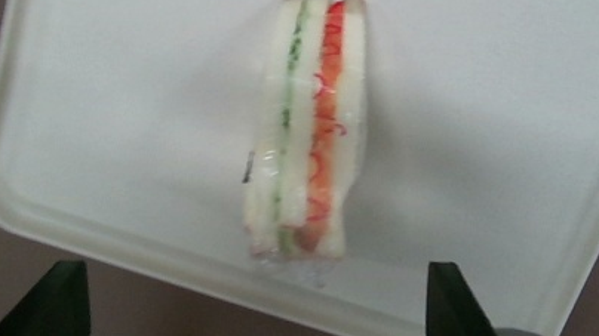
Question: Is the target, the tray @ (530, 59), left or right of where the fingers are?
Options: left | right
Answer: right

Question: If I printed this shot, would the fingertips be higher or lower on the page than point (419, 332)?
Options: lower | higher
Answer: higher

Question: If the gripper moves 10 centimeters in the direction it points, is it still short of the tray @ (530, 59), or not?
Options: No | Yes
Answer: Yes

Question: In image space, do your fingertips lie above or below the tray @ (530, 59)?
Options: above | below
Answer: below

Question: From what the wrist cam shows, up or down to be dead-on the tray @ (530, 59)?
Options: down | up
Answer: up

